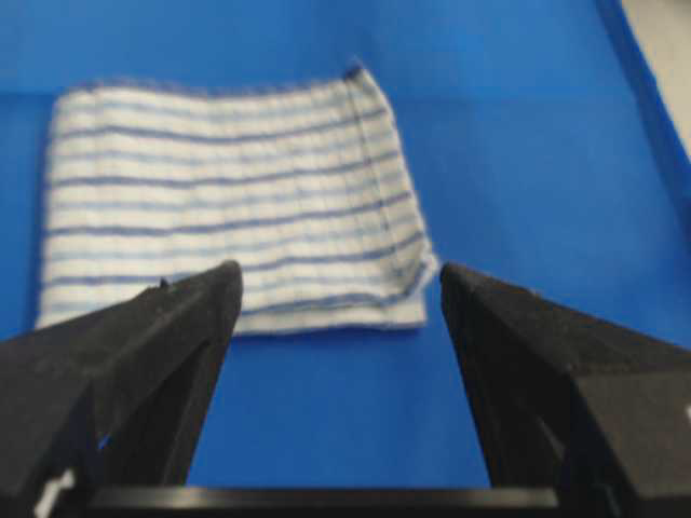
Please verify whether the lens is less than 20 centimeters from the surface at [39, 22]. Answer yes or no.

No.

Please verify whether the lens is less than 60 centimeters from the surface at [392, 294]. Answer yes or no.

Yes.

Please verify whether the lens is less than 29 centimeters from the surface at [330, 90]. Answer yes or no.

No.

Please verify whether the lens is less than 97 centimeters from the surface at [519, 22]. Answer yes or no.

Yes.

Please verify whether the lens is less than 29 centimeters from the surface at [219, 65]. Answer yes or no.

No.

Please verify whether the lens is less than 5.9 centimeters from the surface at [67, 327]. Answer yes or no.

No.

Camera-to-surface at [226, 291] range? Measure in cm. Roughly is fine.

15 centimeters.

